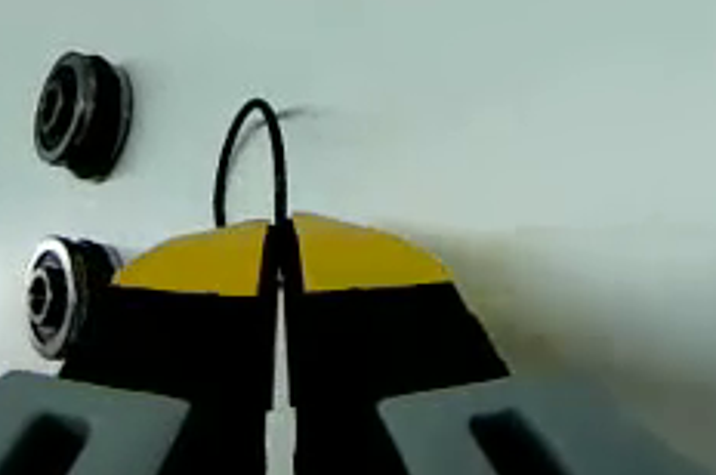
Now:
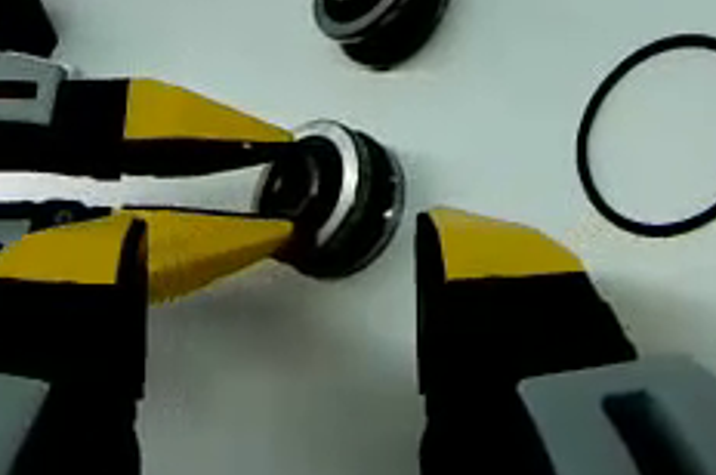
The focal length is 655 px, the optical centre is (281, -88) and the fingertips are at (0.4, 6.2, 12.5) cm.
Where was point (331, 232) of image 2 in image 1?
[66, 333]
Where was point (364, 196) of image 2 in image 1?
[85, 297]
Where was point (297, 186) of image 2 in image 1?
[40, 299]
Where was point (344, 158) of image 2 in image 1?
[64, 267]
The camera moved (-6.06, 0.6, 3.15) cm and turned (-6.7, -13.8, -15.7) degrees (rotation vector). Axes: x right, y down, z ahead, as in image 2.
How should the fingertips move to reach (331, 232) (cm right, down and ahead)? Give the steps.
Match in image 1: (66, 333)
Lens distortion: too large to triangulate
Depth ≈ 14.6 cm
Right of the camera ≈ 1.2 cm
Down from the camera ≈ 7.8 cm
From the fingertips = (right, down, depth) − fingertips = (1.2, 7.8, 14.6) − (0.4, 6.2, 12.5) = (0.8, 1.6, 2.1) cm
Is that point where the fingertips would close? no
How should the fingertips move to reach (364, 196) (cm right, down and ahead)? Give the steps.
Match in image 1: (85, 297)
Lens distortion: too large to triangulate
Depth ≈ 15.0 cm
Right of the camera ≈ 2.0 cm
Down from the camera ≈ 7.0 cm
From the fingertips = (right, down, depth) − fingertips = (2.0, 7.0, 15.0) − (0.4, 6.2, 12.5) = (1.6, 0.8, 2.5) cm
Is that point where the fingertips would close? no
